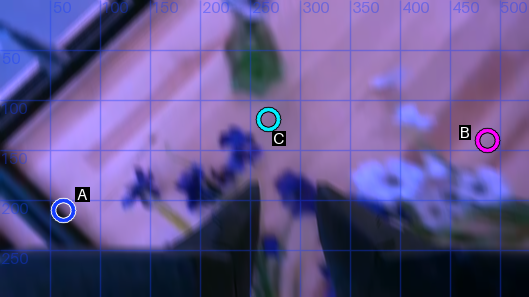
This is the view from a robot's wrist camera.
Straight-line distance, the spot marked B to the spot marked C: 233 mm.
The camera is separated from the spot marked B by 280 mm.
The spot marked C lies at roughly 282 mm from the camera.
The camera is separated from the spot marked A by 270 mm.
